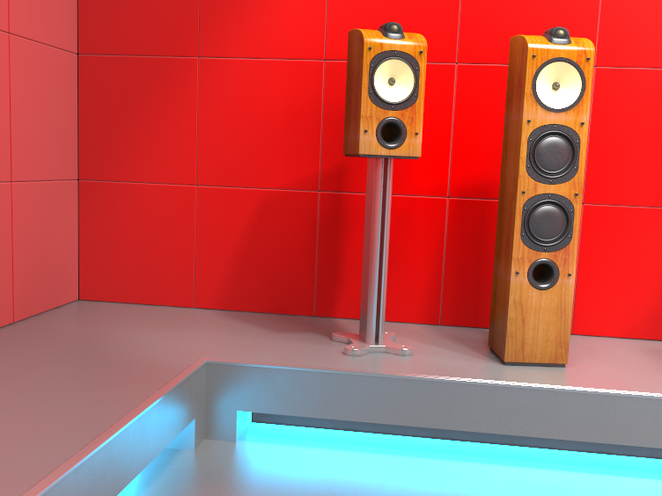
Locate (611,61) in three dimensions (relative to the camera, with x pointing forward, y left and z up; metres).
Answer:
(2.86, -1.02, 0.68)

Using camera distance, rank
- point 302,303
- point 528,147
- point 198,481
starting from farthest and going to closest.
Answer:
1. point 302,303
2. point 528,147
3. point 198,481

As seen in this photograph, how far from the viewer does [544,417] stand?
2.24 metres

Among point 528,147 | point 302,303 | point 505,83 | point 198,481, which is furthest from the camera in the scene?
point 302,303

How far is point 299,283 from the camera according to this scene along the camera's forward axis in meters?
3.11

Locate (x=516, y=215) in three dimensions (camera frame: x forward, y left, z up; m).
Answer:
(2.41, -0.57, 0.10)

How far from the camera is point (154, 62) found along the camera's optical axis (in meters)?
3.11

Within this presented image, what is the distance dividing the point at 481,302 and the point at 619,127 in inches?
32.4

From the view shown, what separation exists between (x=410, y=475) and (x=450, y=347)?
2.00 feet

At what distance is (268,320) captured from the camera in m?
3.01

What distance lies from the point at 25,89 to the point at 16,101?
0.25ft

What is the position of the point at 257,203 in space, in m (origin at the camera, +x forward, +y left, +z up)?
(3.11, 0.29, 0.18)

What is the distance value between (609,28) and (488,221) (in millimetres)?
813

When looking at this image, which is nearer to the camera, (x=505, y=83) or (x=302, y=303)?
(x=505, y=83)

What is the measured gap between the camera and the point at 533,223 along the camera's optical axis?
2.41 m

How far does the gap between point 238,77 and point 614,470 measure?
1946 mm

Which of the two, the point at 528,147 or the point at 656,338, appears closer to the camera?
the point at 528,147

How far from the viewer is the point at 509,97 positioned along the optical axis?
2552 mm

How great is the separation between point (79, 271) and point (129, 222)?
0.31 metres

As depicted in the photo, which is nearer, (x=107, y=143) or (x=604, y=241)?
(x=604, y=241)

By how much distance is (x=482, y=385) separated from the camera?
225 centimetres

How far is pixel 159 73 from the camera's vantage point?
311cm

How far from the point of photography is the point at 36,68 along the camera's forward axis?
285cm
